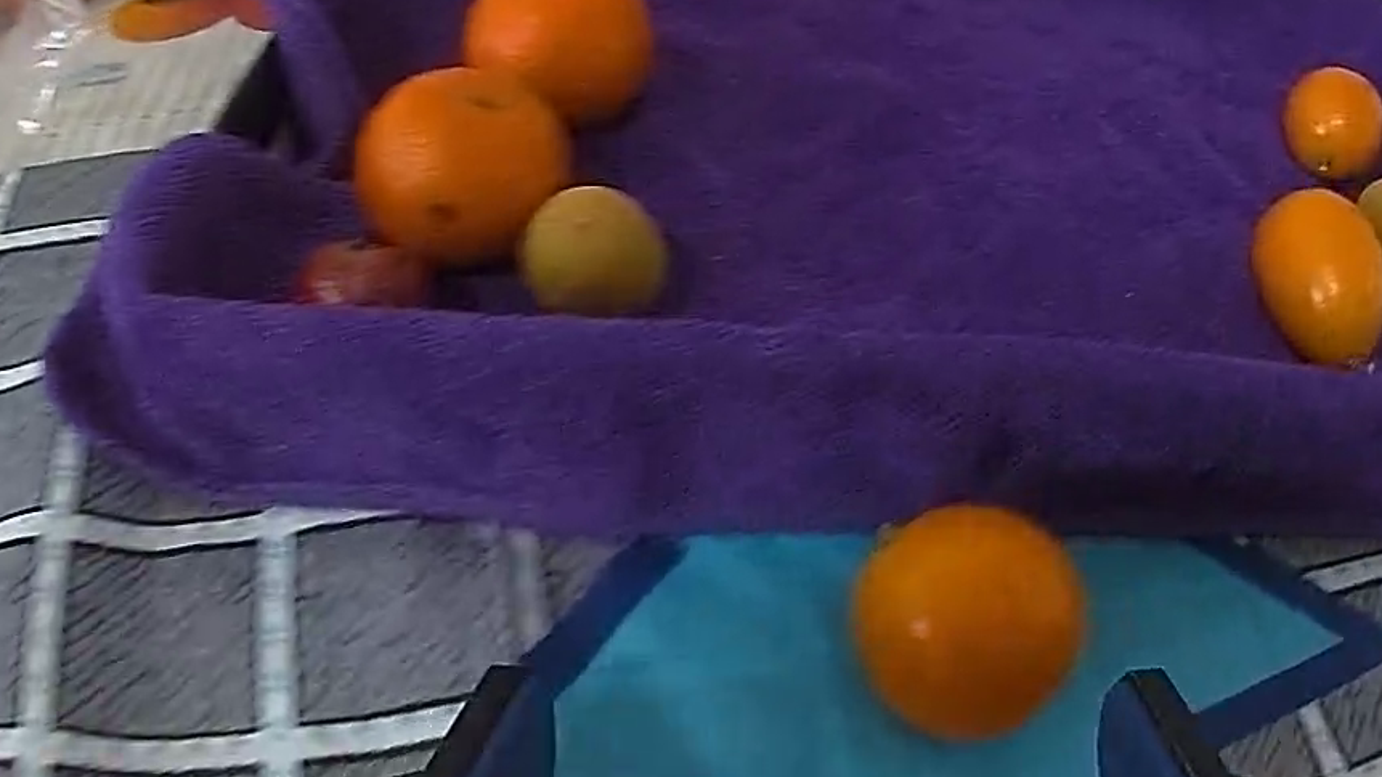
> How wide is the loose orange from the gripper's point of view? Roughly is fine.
About 33 mm.
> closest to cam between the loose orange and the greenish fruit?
Should be the loose orange.
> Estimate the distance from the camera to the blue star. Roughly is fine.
Depth: 139 mm.
